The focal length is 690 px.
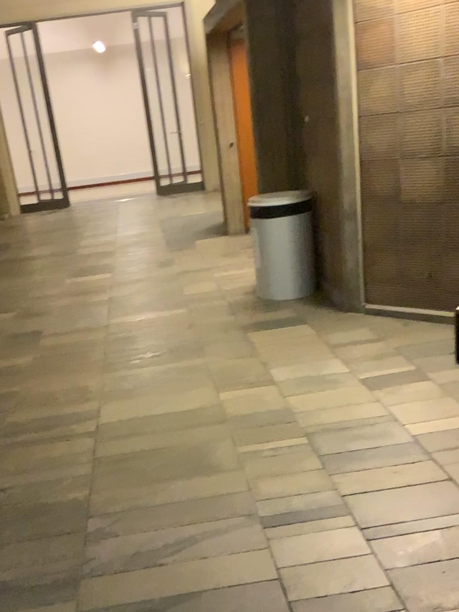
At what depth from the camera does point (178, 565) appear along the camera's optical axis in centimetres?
211

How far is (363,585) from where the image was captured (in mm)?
1941

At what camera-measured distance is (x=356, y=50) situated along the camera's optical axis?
3.98 metres

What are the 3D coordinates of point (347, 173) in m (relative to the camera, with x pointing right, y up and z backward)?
(0.71, 0.80, -4.23)

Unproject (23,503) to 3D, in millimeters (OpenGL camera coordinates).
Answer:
(-783, -752, -2551)

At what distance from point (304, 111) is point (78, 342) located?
2.23 metres

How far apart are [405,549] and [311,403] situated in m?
1.14

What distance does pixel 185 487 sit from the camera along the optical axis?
2574 millimetres

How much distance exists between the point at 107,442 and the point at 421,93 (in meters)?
2.50

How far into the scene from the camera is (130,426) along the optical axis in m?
3.14

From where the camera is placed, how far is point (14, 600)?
2.01 metres

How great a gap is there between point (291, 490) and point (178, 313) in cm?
249

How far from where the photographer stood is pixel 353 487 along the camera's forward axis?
2.45 m

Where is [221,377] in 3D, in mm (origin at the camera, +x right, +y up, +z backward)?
(-45, -376, -3589)

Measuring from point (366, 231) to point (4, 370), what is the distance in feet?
7.67

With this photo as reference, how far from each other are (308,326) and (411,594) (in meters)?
2.49

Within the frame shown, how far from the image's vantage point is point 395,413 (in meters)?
2.99

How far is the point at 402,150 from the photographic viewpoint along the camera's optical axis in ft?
13.1
